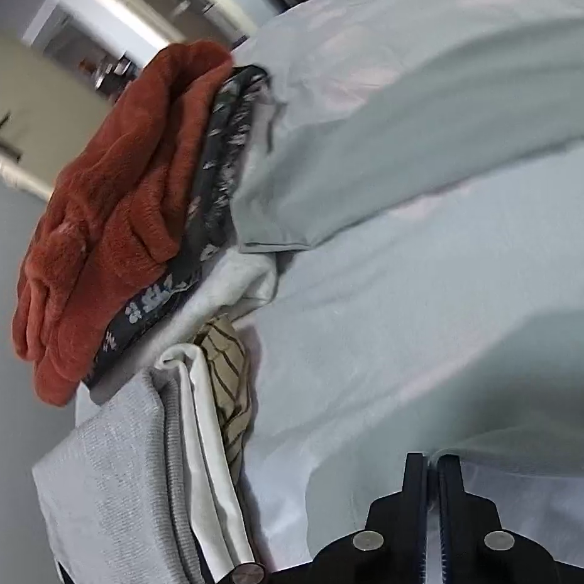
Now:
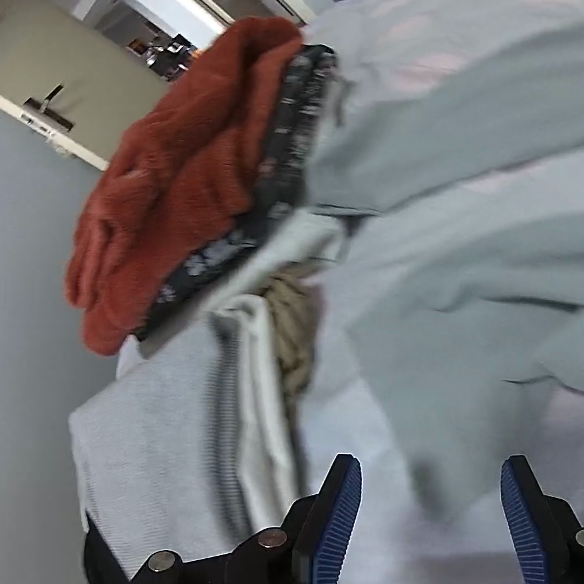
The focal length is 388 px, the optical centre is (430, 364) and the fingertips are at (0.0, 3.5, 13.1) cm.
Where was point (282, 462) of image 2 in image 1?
[232, 512]
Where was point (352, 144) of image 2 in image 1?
[278, 175]
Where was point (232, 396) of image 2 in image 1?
[176, 451]
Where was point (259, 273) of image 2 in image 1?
[193, 318]
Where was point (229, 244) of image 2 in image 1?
[162, 290]
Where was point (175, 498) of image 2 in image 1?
[137, 553]
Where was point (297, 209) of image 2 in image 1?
[226, 249]
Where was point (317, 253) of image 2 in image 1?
[249, 293]
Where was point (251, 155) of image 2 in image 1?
[178, 195]
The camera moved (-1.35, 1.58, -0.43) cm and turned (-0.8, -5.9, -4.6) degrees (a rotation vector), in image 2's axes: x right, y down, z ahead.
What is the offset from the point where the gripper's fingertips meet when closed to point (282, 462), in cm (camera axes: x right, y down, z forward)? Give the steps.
Same point in image 1: (232, 512)
Lens distortion: too large to triangulate
Depth ≈ 18.9 cm
Right of the camera ≈ -7.8 cm
Down from the camera ≈ 5.2 cm
From the fingertips = (right, down, depth) - fingertips = (-7.8, 5.2, 18.9) - (0.0, 3.5, 13.1) = (-7.8, 1.7, 5.8) cm
If I closed now, would that point be between the fingertips? no
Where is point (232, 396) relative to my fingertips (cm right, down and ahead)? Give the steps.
Same point in image 1: (176, 451)
Lens distortion: too large to triangulate
Depth ≈ 19.1 cm
Right of the camera ≈ -10.8 cm
Down from the camera ≈ 1.8 cm
From the fingertips = (right, down, depth) - fingertips = (-10.8, 1.8, 19.1) - (0.0, 3.5, 13.1) = (-10.8, -1.7, 6.0) cm
If I closed now, would that point be between the fingertips? no
